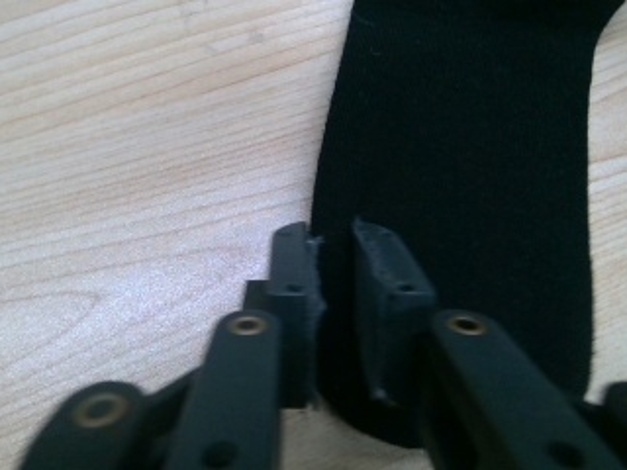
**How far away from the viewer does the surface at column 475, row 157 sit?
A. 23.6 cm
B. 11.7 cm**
B

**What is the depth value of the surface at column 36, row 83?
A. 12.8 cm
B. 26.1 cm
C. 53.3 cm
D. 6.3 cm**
A

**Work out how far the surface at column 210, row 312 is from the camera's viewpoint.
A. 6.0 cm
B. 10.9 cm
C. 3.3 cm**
B

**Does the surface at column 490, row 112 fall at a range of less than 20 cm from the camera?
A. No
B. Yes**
B

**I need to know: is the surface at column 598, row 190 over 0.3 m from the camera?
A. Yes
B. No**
B

